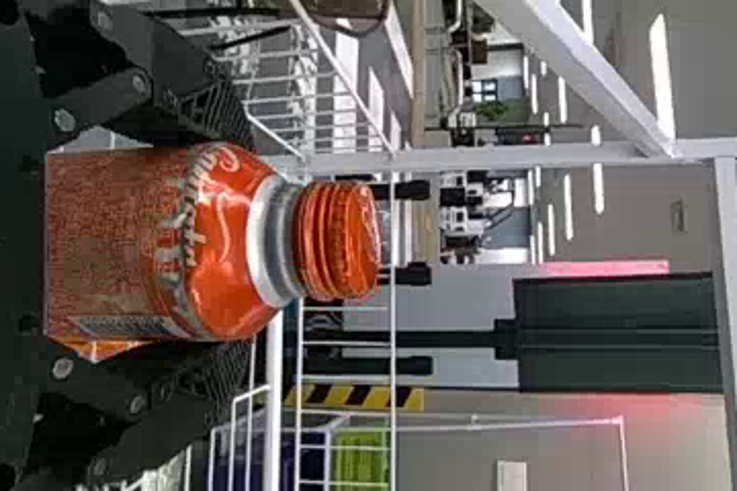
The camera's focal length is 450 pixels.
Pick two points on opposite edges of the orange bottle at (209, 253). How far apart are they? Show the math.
Physical span ~ 6.0 cm
Edge pixels: (202, 143), (215, 339)
Span in the image = sqrt((215 - 202)**2 + (339 - 143)**2) = 196 px
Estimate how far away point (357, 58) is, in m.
3.891
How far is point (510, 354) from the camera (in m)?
1.221
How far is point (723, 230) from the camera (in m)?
0.319
